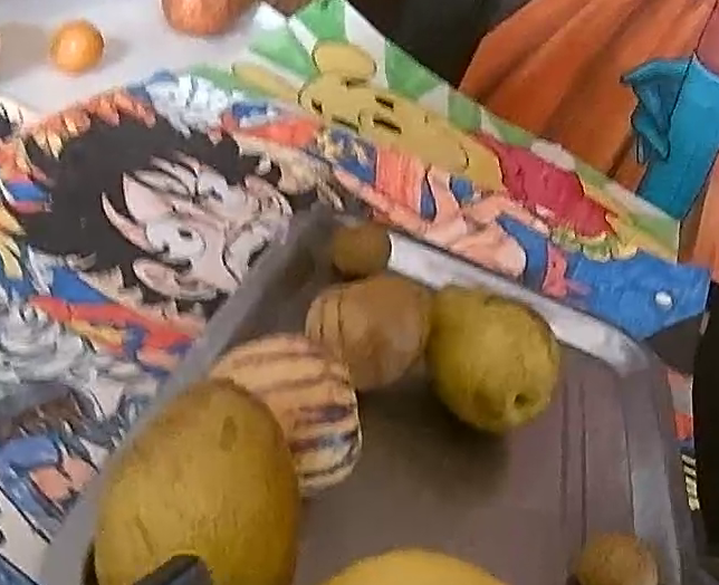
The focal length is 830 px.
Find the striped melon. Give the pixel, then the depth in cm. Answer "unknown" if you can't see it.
x=300, y=408, 23.7 cm

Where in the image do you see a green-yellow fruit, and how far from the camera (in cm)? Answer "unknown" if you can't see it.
x=496, y=357, 30.9 cm

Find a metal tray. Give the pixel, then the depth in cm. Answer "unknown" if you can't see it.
x=529, y=486, 31.4 cm

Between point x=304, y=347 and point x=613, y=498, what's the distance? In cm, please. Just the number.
15.5

